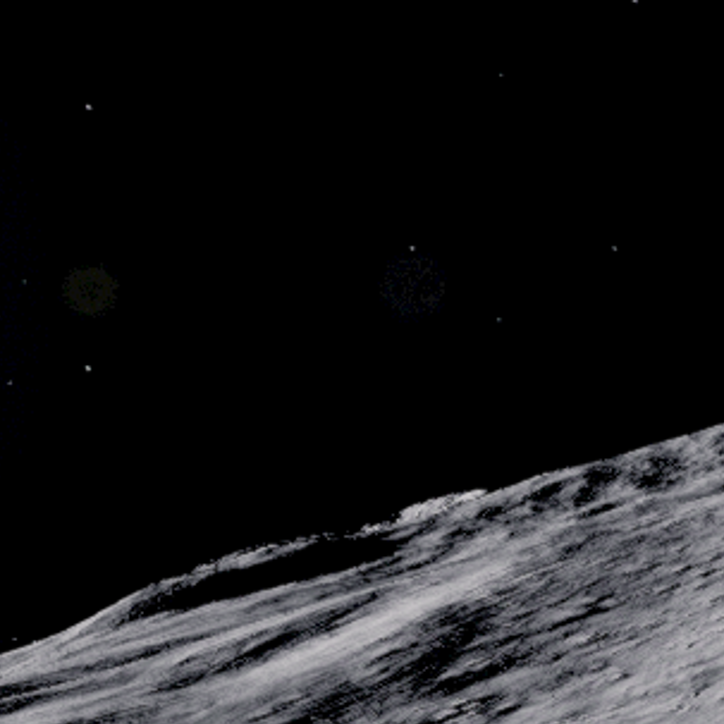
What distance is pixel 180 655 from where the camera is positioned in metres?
55.0

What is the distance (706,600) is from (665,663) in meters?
6.52

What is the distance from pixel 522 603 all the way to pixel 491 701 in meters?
12.8

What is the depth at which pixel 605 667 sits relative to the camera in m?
23.9

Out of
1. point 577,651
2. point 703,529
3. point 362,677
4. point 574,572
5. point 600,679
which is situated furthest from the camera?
point 703,529

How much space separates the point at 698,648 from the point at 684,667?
1.69 metres

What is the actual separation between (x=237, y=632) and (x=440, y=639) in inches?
1238

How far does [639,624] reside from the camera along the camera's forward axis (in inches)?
1096

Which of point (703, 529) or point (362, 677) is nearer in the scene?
point (362, 677)

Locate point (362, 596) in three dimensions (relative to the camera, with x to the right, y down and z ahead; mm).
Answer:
(-866, 17149, 59336)

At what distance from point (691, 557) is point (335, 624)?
2194 cm

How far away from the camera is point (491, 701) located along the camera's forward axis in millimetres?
23195

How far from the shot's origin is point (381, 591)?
58.8 metres

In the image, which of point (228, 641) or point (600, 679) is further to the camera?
point (228, 641)

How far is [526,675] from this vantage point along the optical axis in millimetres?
25107

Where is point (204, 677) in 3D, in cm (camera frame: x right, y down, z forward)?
(-980, 1837, 4569)

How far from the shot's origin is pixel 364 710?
83.3 ft

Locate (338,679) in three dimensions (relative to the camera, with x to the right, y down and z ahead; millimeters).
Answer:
(-1355, 11889, 30378)

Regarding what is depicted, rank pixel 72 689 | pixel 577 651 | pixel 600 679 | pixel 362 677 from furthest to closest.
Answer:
1. pixel 72 689
2. pixel 362 677
3. pixel 577 651
4. pixel 600 679

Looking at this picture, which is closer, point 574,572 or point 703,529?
point 574,572

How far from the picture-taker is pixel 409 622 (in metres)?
38.9

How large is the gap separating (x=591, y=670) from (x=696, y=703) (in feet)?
17.5

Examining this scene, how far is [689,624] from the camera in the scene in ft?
86.9
